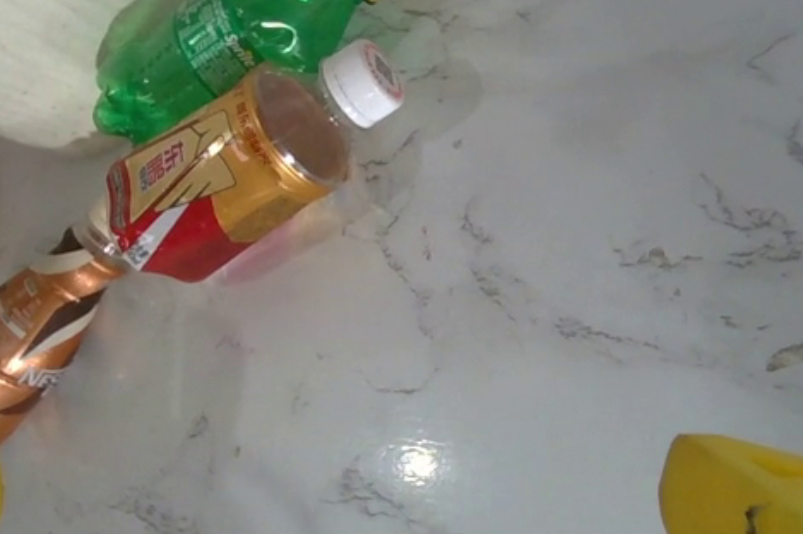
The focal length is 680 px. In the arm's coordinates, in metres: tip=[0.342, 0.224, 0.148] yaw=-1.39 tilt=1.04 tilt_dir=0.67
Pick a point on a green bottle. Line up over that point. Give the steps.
Green bottle: at (279, 9)
Going straight down, the gripper lands at: (625, 494)
Error right in the image ~ -0.089 m
Error up in the image ~ 0.183 m
Image right, in the arm's axes = (cos(yaw), sin(yaw)) = (cos(-1.39), sin(-1.39)) = (0.180, -0.984)
Image up, in the arm's axes = (-sin(yaw), cos(yaw)) = (0.984, 0.180)
Move = error right * image right + error up * image up = -0.089 * (0.180, -0.984) + 0.183 * (0.984, 0.180) = (0.164, 0.121) m
Goal = tip + move = (0.342, 0.224) + (0.164, 0.121) = (0.506, 0.345) m
Distance to move = sqrt(0.164**2 + 0.121**2) = 0.204 m
Lined up to begin with (within 0.02 m)? 0.204 >= 0.02, so no
